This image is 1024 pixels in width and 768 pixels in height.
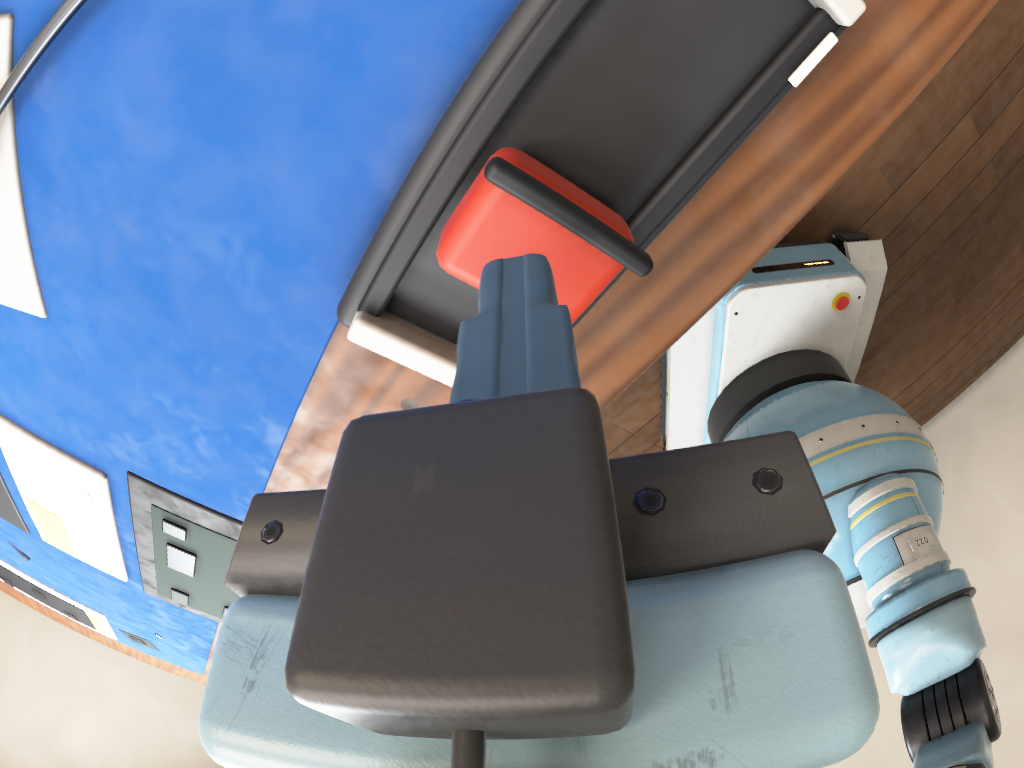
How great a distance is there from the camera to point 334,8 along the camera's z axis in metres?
0.160

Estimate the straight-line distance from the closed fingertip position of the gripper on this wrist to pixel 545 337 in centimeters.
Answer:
4.6

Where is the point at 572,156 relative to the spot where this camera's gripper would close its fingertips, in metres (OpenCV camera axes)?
(0.021, -0.064, 0.034)

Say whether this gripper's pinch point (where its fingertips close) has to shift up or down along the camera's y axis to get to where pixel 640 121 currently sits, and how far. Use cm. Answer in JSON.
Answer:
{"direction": "up", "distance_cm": 7.7}

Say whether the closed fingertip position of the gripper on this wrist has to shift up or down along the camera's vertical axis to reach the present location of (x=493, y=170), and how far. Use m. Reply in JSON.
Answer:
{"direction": "up", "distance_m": 0.039}

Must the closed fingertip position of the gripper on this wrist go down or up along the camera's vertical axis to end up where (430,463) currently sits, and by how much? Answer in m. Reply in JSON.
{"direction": "down", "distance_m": 0.036}

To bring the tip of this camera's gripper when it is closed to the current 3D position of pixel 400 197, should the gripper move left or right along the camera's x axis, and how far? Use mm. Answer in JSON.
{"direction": "left", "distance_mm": 51}

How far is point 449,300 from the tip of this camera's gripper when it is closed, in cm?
9.0

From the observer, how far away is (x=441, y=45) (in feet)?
0.576

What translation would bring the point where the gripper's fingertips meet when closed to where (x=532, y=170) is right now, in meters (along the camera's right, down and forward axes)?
(0.004, -0.045, 0.007)

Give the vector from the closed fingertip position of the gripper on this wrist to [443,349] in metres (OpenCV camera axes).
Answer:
(-0.037, 0.011, 0.094)

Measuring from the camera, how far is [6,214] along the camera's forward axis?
196 mm

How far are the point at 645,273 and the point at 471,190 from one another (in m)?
0.070

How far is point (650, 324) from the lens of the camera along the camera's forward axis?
28.2 cm

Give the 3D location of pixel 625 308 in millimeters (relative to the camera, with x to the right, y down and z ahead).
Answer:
(63, -42, 275)

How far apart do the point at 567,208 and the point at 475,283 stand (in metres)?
0.048

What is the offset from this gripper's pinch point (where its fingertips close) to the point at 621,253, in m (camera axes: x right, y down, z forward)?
(0.035, -0.017, 0.014)

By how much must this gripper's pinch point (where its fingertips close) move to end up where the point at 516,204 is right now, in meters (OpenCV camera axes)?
(-0.002, -0.033, 0.009)

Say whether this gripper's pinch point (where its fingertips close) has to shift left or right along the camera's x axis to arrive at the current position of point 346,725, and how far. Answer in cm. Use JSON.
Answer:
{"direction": "left", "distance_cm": 2.4}

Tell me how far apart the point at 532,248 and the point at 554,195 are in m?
0.025
